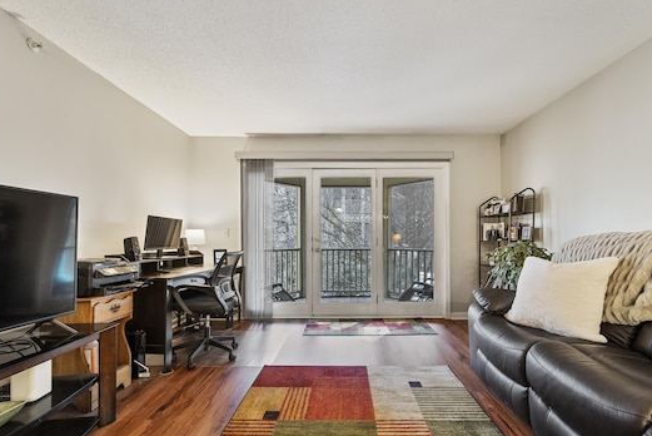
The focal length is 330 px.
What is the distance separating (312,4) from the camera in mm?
1903

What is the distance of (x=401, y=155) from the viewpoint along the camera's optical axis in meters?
4.06

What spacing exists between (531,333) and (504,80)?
2.06 meters

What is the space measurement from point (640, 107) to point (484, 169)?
1967 millimetres

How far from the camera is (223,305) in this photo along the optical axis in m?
2.79

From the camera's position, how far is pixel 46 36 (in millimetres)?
2342

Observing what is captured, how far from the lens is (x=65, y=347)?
64.7 inches

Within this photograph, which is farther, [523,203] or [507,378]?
[523,203]

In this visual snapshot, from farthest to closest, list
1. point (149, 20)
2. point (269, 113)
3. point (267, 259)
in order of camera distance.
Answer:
point (267, 259) > point (269, 113) > point (149, 20)

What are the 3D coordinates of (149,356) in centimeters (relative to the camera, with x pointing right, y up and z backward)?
(-145, -116, -274)

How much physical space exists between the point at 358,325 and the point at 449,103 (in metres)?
2.60

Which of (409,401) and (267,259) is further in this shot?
(267,259)

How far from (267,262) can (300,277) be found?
0.48 meters

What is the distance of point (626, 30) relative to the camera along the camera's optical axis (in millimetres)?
2031

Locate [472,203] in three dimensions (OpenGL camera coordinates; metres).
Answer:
(1.90, 0.18, -4.13)

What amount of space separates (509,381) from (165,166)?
3.82 meters

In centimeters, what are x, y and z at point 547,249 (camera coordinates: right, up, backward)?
(225, -33, -316)

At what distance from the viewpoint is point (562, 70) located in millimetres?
2526

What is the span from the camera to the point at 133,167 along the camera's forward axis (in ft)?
10.7

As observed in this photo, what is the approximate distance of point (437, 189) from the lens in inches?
164

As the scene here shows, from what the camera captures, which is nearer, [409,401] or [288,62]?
[409,401]

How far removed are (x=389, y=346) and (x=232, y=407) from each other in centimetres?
160

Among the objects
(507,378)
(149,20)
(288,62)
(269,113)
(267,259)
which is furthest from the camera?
(267,259)
